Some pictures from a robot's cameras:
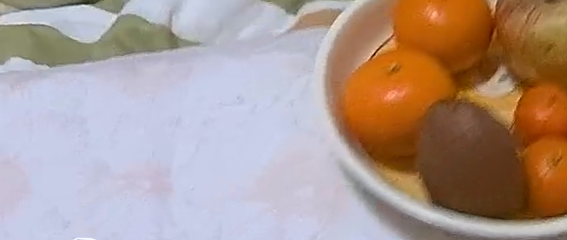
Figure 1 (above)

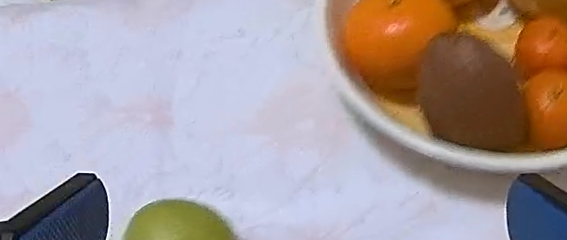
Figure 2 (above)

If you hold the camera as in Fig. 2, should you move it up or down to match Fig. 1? up
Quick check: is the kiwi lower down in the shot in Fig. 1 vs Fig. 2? yes
